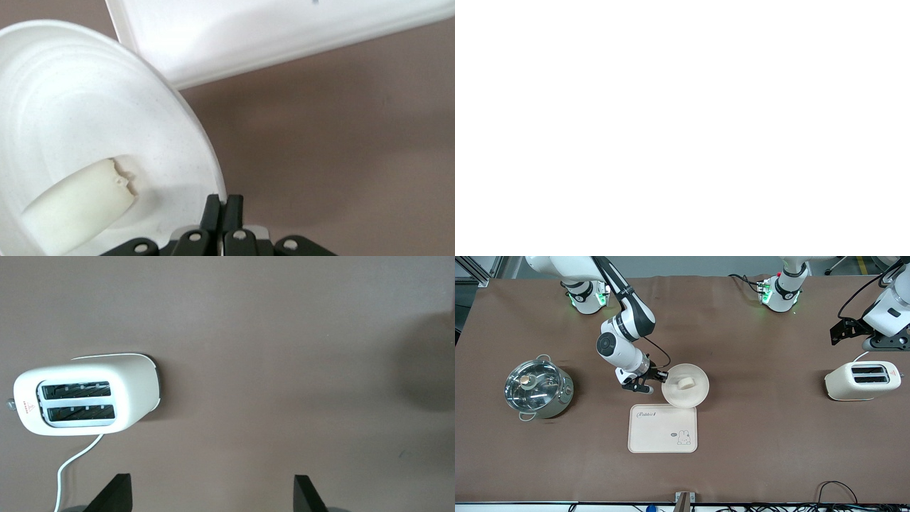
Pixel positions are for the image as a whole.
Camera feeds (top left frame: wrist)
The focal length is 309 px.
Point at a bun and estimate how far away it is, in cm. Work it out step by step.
Location: (79, 204)
Edge pixels: (61, 180), (97, 234)
Size in the image = √((97 - 61)² + (234 - 180)²) = 65 px
Real size ≈ 3.7 cm
Distance from the camera = focal length · real size / size in the image = 309 · 3.7 / 65 = 17.6 cm
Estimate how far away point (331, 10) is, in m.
0.241
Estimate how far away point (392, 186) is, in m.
0.259
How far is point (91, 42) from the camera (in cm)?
15.3
